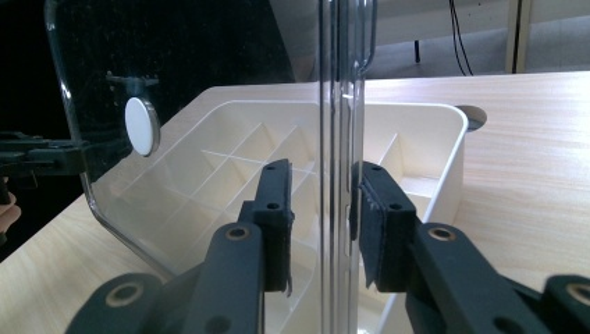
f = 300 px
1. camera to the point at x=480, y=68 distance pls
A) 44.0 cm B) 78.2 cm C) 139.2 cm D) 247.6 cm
C
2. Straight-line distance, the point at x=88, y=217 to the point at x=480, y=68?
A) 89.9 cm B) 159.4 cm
B
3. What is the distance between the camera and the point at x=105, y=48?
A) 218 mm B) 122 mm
A
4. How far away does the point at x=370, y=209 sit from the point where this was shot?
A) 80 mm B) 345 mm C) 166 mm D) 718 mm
A
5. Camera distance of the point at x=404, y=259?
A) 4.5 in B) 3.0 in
B
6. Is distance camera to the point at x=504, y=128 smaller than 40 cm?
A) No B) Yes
B
